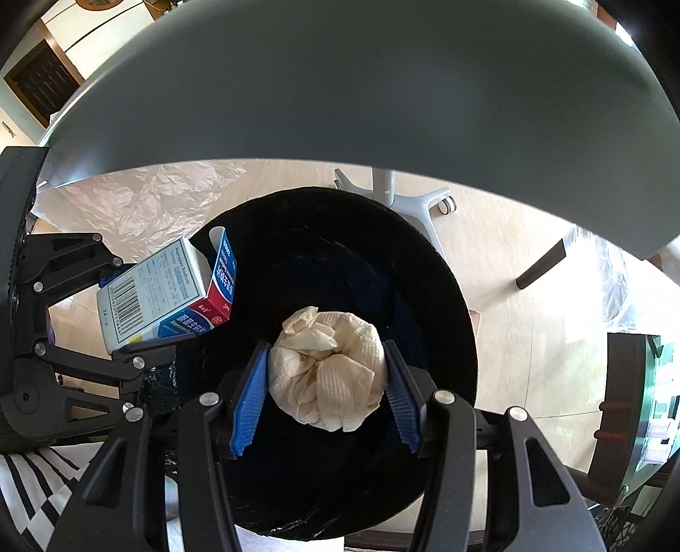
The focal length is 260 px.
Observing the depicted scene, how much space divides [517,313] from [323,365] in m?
0.937

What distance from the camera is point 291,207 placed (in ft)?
0.572

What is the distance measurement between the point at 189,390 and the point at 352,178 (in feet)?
2.905

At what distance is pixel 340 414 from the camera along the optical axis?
9.3 cm

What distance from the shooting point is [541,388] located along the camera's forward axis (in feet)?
2.116

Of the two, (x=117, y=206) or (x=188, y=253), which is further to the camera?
(x=117, y=206)

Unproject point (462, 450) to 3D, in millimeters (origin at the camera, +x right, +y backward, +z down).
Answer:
(33, -49, 40)

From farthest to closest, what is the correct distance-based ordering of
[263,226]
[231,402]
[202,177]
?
[202,177], [263,226], [231,402]

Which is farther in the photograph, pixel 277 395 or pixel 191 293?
pixel 191 293

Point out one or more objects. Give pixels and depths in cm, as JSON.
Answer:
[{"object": "crumpled tissue", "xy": [327, 370], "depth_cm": 9.7}, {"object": "black bin", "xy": [425, 271], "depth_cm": 14.7}]

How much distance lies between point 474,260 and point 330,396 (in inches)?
35.51

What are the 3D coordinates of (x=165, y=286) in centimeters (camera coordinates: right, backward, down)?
(-8.7, -12.1, 0.0)

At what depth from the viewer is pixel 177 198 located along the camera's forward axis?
0.381 m

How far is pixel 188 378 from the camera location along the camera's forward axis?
0.567 feet

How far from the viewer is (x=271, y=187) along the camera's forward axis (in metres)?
1.017

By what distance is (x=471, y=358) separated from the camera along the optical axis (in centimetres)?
12.8

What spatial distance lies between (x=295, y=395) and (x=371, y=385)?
1.19 inches

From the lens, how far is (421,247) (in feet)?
0.474
